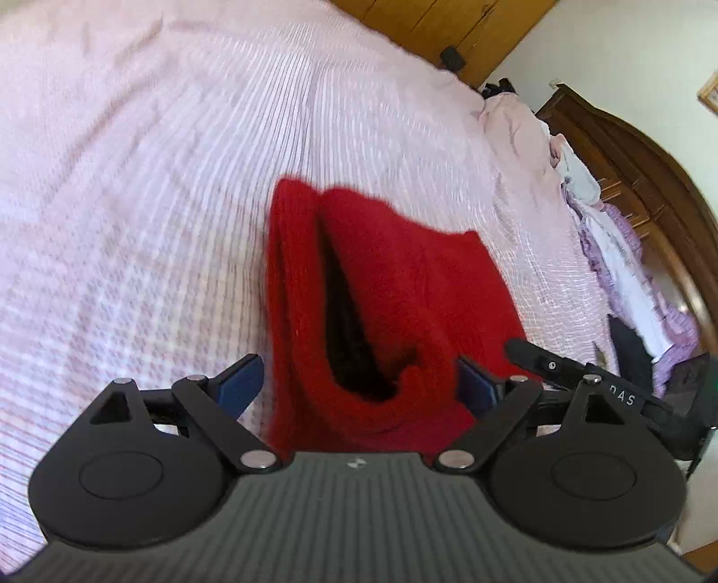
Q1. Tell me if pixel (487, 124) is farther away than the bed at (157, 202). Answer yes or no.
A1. Yes

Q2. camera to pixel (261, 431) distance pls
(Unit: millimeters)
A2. 187 mm

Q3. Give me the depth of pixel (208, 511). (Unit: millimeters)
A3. 44 mm

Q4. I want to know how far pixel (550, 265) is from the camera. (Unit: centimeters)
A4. 63.8 cm

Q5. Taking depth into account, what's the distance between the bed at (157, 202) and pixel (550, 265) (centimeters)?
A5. 70.3 cm

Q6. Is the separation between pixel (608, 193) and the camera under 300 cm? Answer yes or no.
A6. Yes

